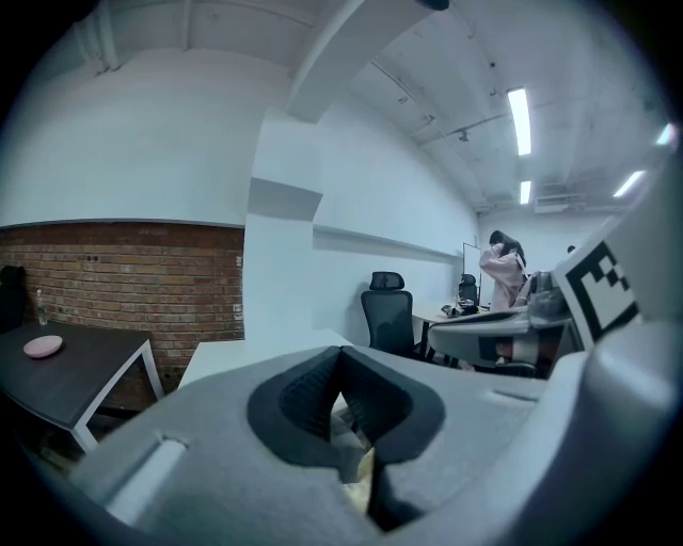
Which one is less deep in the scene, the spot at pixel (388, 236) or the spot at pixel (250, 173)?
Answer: Pretty sure it's the spot at pixel (250, 173).
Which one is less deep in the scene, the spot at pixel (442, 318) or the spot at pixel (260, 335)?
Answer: Pretty sure it's the spot at pixel (260, 335).
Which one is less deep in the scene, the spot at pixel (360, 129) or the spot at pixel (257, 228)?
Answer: Pretty sure it's the spot at pixel (257, 228).
